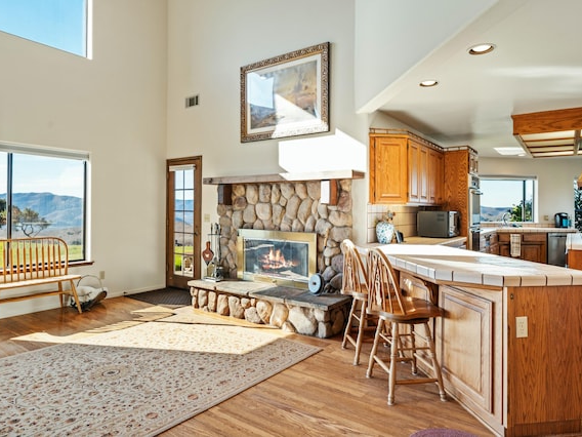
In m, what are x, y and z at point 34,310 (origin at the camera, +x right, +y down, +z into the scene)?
(-3.32, 1.19, 5.03)

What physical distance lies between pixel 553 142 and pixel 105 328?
599 cm

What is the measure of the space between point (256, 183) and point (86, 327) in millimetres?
2673

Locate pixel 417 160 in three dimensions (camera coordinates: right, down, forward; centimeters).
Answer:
(157, -72, 489)

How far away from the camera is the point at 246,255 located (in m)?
5.46

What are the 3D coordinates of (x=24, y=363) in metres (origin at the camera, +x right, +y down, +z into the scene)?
(-2.27, 1.23, 3.31)

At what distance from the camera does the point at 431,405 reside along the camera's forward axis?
2667 millimetres

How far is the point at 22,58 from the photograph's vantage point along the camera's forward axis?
16.0 feet

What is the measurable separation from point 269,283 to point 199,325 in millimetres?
1086

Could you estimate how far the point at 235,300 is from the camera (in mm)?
4781

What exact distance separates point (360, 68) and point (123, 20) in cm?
389

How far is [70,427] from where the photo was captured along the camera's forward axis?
7.70 ft

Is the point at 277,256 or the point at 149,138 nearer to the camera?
the point at 277,256

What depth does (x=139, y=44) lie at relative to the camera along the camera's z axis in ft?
20.1

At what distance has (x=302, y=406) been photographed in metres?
2.65

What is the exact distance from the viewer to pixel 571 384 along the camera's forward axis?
231cm

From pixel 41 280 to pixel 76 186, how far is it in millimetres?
1490

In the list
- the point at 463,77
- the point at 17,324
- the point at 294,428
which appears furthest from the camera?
the point at 17,324

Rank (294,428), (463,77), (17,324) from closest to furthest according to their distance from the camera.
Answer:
(294,428) < (463,77) < (17,324)

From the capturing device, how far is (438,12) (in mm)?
2509

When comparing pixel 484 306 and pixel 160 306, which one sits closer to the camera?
pixel 484 306

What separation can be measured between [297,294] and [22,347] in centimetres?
278

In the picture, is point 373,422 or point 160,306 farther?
point 160,306
